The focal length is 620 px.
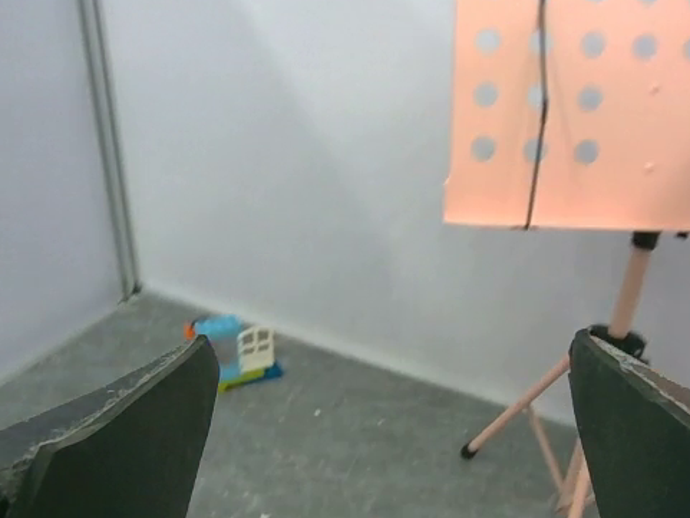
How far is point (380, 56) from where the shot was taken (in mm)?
880

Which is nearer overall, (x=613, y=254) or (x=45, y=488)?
(x=45, y=488)

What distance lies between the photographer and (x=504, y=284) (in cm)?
92.1

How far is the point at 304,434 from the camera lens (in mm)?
905

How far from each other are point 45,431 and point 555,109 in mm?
480

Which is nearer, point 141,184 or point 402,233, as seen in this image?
point 402,233

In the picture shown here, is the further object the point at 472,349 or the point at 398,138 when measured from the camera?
the point at 472,349

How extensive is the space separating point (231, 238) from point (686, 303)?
748 mm

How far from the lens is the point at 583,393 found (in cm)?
13.3

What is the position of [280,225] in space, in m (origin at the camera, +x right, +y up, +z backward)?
(-0.106, 0.055, -1.071)

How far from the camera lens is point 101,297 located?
125.4 centimetres

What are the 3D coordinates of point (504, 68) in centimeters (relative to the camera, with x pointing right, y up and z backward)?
(13.0, 15.4, -49.7)

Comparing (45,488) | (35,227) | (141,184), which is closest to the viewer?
(45,488)

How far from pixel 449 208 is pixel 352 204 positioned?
497mm

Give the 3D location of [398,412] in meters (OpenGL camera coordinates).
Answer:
(0.084, -0.237, -0.948)

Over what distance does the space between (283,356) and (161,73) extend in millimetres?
513

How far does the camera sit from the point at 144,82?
3.575 ft

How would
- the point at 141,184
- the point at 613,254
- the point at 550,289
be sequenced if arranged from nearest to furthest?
the point at 613,254
the point at 550,289
the point at 141,184

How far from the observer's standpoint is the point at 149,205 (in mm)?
1196

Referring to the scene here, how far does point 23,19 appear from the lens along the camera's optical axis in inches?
38.42

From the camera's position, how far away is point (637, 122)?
489mm

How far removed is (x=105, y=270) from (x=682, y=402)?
4.151 feet

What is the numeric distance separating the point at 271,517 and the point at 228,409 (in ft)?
0.706
